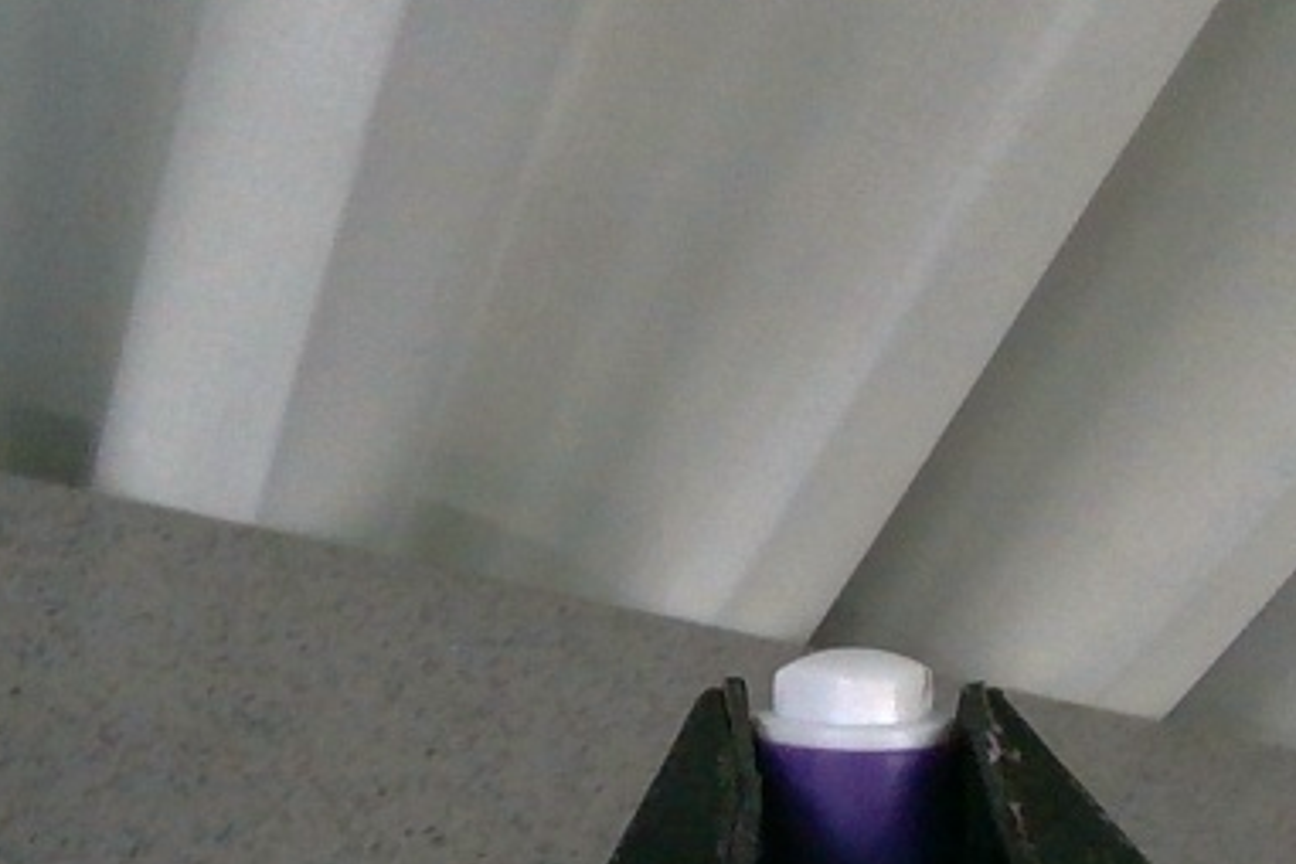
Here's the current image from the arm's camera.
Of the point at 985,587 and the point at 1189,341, the point at 1189,341 is higher.
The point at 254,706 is 0.0 cm above the table.
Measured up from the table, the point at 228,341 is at 6.4 cm.
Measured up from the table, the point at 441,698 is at 0.0 cm.
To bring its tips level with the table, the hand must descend 21.3 cm.
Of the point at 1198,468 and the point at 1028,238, the point at 1198,468 is lower.
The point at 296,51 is 15.1 cm above the table.
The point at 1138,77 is 22.1 cm above the table.
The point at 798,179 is 15.2 cm above the table.
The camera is 27.6 cm above the table.
